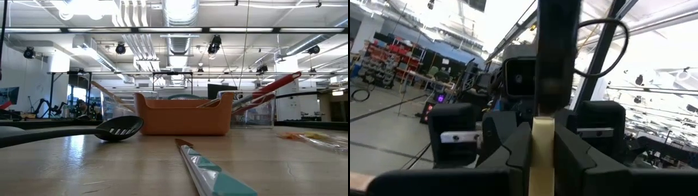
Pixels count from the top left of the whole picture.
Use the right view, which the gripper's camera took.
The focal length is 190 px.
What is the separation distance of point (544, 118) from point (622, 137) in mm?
136

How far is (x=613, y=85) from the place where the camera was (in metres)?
4.241

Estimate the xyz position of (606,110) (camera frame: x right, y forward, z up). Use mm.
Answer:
(82, 184, -13)

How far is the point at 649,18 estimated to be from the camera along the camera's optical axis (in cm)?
269.5

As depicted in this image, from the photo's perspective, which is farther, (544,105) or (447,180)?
(544,105)

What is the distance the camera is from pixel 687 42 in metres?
2.816

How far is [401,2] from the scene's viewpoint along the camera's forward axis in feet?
15.199

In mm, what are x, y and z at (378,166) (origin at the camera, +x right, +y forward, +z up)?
(-1652, 2074, -772)

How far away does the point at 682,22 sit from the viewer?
7.593 ft

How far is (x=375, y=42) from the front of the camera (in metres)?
4.600

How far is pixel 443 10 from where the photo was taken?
4.861m

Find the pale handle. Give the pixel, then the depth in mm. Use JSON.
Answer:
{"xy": [542, 140], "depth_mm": 87}

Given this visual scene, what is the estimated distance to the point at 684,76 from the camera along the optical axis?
334.4 cm

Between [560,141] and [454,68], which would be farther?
[454,68]

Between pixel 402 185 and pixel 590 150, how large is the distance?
2.38 inches

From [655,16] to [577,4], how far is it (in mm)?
3325

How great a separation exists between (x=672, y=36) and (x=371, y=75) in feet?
21.264

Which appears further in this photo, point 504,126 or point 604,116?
point 604,116
